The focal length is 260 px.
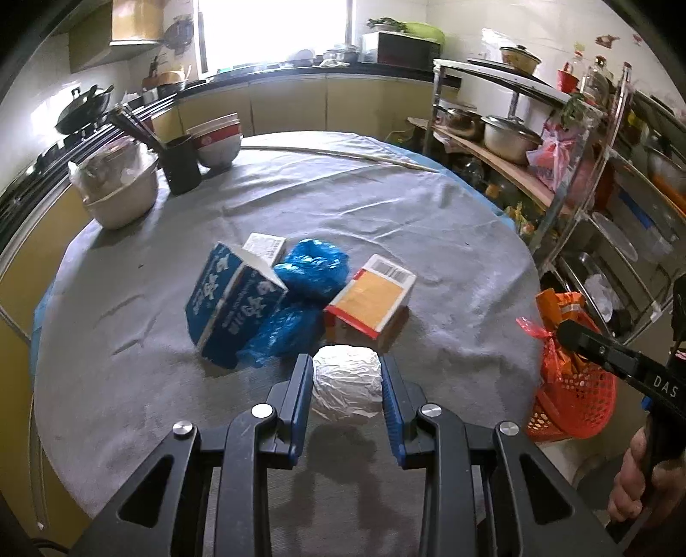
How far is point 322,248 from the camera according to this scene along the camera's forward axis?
0.723 ft

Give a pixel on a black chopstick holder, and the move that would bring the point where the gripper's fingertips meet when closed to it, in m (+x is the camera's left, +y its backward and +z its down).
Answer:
(182,163), offset (0.300, -0.253, -0.280)

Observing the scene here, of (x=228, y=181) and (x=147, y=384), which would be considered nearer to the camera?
(x=147, y=384)

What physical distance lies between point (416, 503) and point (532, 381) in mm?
163

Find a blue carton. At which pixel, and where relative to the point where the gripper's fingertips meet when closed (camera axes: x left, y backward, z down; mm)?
(234, 300), offset (81, -56, -30)

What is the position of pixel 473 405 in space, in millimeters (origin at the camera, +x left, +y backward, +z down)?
(-115, -197, 98)

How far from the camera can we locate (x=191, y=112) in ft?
3.383

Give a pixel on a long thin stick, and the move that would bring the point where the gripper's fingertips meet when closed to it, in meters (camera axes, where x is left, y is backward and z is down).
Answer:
(343, 153), offset (-0.002, -0.377, -0.335)

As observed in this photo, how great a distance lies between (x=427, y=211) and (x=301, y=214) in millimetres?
191

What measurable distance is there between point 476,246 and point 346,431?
0.289 meters

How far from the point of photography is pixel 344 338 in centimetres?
21.6

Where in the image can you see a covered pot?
(118,184)

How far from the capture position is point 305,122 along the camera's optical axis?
1.271 m

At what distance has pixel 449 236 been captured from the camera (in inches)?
13.39

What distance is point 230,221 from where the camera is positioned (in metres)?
0.349

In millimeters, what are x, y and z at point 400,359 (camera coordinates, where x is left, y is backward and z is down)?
(-52, -226, 58)

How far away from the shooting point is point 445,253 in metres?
0.315

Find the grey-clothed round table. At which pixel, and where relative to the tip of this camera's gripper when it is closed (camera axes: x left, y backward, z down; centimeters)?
(386,206), offset (-6.6, -24.7, -16.6)

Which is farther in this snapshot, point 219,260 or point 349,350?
point 219,260

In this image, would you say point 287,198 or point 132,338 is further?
point 287,198

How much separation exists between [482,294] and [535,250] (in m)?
0.466

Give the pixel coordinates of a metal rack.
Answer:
(575, 166)

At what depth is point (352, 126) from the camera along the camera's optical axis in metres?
1.343
